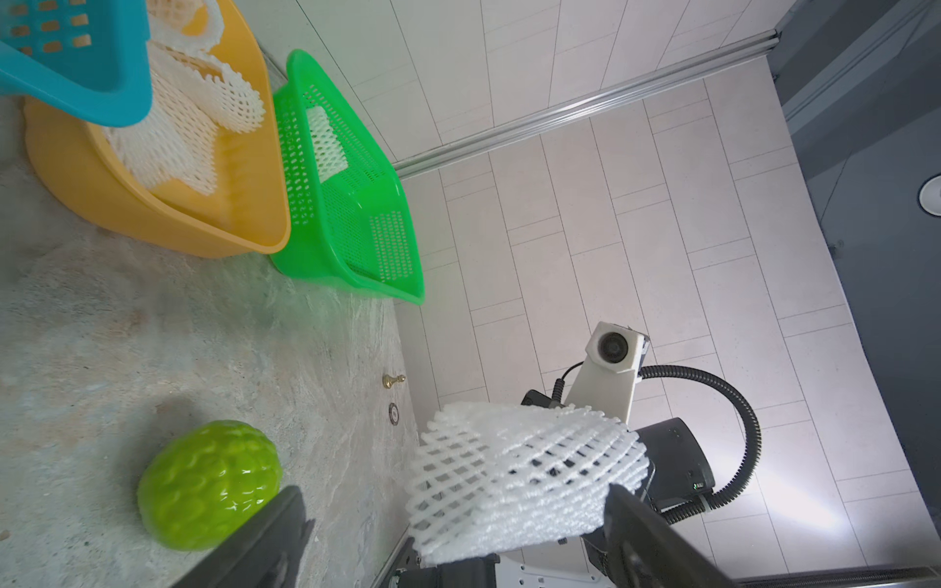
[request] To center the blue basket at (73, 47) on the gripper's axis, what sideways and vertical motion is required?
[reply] 179 mm left; 121 mm up
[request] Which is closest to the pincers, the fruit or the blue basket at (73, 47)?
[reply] the fruit
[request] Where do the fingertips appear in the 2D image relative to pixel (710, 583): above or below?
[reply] above
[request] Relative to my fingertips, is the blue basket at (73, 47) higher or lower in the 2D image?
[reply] higher
